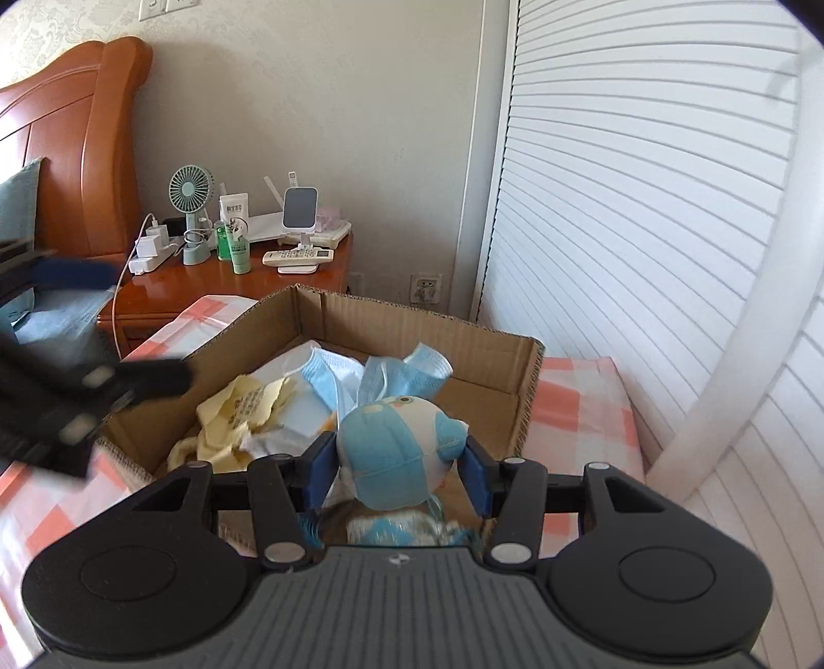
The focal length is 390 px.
Q1. With x increasing rightward, is the step dx from the yellow cloth at (x=247, y=405) to the image centre positive?
A1. yes

Q2. If the robot visits the wooden nightstand at (x=153, y=298) first and then the round blue plush toy at (x=399, y=446), which way does it travel between them, left or right?
A2. right

